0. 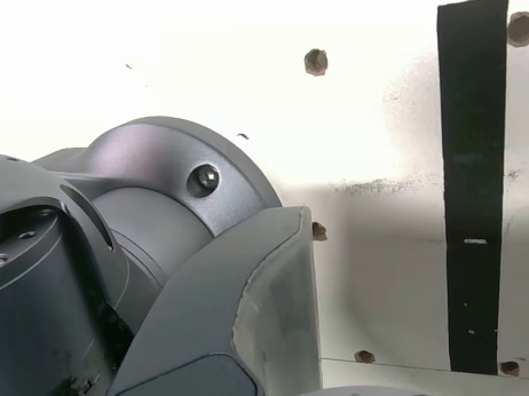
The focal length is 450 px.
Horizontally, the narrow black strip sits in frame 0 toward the right.
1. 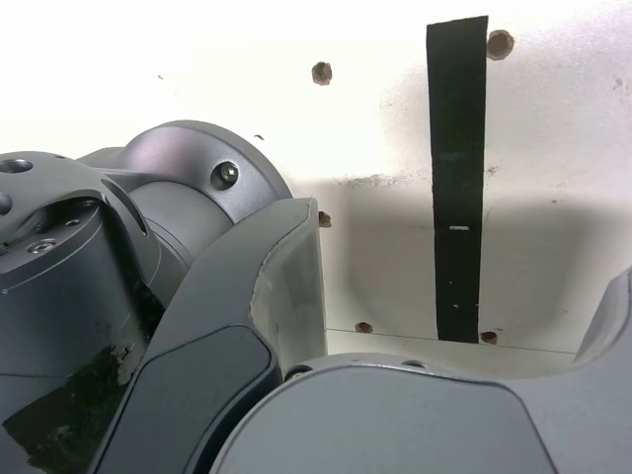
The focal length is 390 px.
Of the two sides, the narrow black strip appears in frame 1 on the right.
